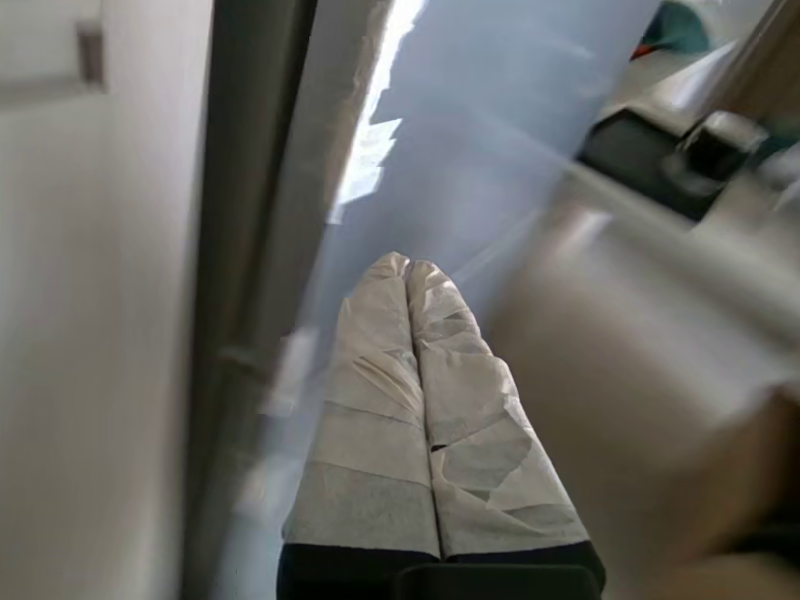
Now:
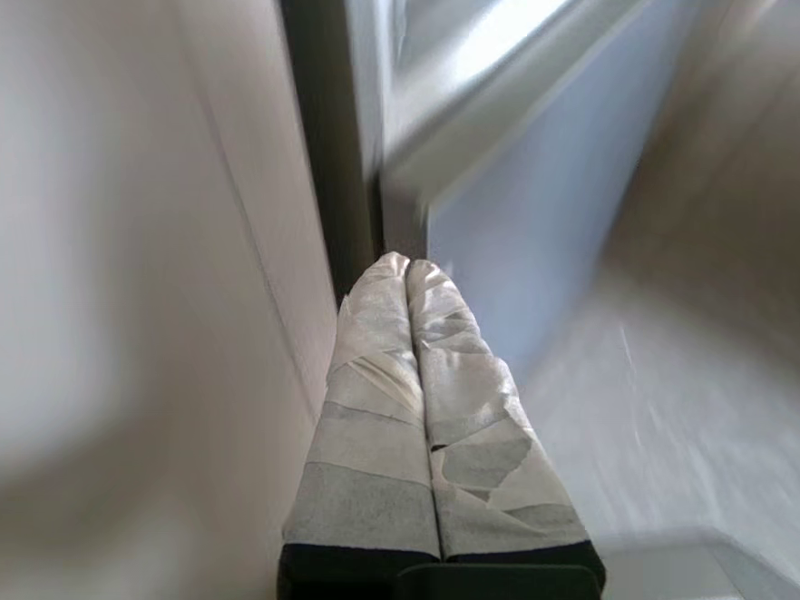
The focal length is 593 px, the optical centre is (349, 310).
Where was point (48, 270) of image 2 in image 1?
out of view
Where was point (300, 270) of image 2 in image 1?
[157, 446]
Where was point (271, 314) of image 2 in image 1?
[119, 485]
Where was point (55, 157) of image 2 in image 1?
out of view
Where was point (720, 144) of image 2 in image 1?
[525, 358]
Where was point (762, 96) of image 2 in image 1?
[559, 325]
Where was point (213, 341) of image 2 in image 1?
[58, 510]
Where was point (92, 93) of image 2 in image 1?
[29, 312]
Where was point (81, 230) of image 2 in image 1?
out of view
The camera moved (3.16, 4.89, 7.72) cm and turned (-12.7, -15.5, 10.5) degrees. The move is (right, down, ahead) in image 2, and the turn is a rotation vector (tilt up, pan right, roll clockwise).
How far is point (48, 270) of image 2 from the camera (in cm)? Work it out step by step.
Match in image 1: out of view, so can't triangulate
Estimated depth ≈ 29.8 cm
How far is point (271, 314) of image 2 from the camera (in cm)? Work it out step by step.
Match in image 1: (119, 485)
Lens distortion: small
With the camera's turn undone = (119, 485) rotated by (12.7, 15.5, -10.5) degrees = (315, 364)
Disparity in y = 364 - 314 = 50 px
Pixels from centre = 364 - 310 = 54 px
Depth = (focal length · move down - pixels from centre · move ahead) / disparity = (593 · 4.89 - 54 · 7.72) / 50 = (2899.77 - 416.88) / 50 = 2482.89 / 50 = 49.7 cm
